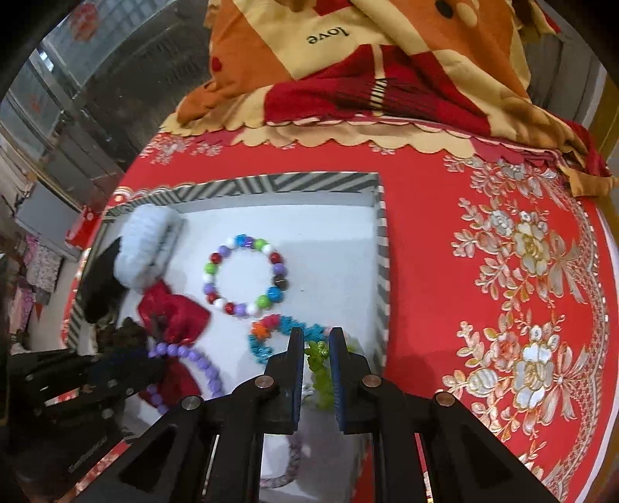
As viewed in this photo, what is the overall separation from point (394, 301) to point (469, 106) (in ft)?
0.830

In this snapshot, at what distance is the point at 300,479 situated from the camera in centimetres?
11.4

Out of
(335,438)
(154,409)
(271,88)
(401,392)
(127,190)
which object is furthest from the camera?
(127,190)

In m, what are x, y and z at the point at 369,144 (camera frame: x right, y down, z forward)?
(0.058, -0.131, 0.209)

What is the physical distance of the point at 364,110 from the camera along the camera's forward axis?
0.730 feet

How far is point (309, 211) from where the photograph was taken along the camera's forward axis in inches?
7.29

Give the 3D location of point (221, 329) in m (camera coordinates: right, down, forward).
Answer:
(-0.067, 0.041, 0.164)

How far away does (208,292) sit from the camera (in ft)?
0.563

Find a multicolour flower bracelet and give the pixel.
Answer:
(319, 372)

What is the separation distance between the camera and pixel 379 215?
0.141 metres

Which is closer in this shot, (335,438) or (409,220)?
(335,438)

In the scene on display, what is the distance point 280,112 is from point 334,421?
312mm

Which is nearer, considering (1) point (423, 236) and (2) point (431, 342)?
(2) point (431, 342)

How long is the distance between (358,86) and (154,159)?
33.0cm

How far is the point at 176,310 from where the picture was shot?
0.533 ft

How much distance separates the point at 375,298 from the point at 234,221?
134 millimetres

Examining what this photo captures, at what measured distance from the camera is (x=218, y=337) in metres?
0.163

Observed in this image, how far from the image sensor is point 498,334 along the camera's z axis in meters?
0.127
